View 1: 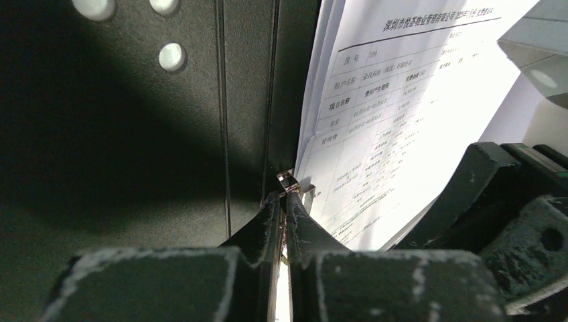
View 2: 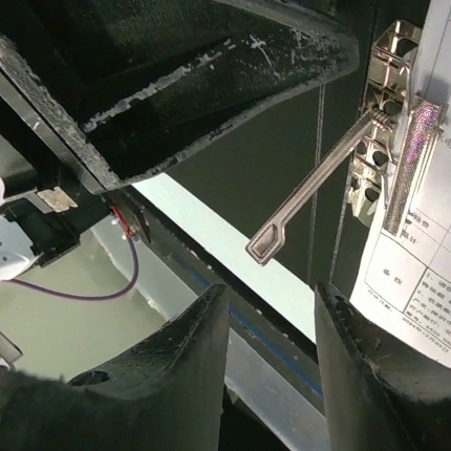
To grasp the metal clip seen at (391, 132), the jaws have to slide right.
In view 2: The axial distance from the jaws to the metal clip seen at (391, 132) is 5 cm.
